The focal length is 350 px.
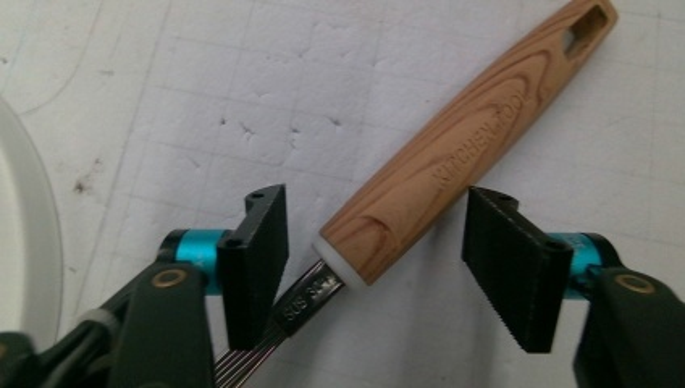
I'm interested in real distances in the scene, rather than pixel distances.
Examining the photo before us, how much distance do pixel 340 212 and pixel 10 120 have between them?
11.9 centimetres

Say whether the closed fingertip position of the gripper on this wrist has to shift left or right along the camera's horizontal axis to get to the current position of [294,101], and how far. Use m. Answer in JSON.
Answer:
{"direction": "left", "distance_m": 0.026}

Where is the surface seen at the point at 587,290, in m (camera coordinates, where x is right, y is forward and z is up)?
(0.049, 0.070, -0.019)

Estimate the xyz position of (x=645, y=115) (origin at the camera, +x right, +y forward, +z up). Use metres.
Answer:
(0.103, 0.118, 0.027)

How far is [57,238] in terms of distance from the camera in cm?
11.3

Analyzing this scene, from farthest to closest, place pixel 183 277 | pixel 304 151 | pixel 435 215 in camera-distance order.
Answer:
pixel 304 151 → pixel 435 215 → pixel 183 277

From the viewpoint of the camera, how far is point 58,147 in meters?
0.120

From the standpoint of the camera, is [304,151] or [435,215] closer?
[435,215]

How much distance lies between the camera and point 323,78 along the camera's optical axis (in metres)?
0.122

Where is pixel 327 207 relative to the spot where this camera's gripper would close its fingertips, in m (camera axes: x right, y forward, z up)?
(-0.015, 0.001, 0.003)

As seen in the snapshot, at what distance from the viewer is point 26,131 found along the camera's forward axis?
0.397 feet

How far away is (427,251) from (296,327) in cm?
4.7

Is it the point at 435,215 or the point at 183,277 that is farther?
the point at 435,215

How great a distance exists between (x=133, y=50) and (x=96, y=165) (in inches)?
1.71

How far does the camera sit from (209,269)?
2.82 inches

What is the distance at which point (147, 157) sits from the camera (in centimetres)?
11.9

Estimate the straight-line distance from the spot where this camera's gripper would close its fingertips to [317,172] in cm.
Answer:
2.3

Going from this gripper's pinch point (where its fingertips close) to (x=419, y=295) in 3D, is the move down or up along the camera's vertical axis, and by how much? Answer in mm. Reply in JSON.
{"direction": "down", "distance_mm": 24}

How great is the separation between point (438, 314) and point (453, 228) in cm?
2.7

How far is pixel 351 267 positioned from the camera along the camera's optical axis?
0.298 feet

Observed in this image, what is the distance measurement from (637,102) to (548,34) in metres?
0.043

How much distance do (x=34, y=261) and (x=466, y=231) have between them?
0.421 feet

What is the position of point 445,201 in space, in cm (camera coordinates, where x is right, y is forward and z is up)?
(2.8, 9.8, -0.2)

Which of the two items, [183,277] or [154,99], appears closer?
[183,277]

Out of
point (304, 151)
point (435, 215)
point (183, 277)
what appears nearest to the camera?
point (183, 277)

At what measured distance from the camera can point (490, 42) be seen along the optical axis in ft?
0.406

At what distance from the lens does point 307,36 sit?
125mm
